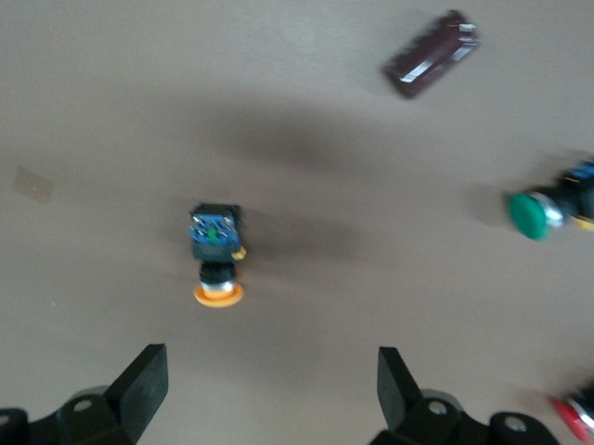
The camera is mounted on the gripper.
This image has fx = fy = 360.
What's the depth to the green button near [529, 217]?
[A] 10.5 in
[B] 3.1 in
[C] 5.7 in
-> [A] 10.5 in
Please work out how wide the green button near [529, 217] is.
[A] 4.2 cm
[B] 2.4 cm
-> [B] 2.4 cm
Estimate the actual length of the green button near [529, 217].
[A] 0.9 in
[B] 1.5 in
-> [B] 1.5 in
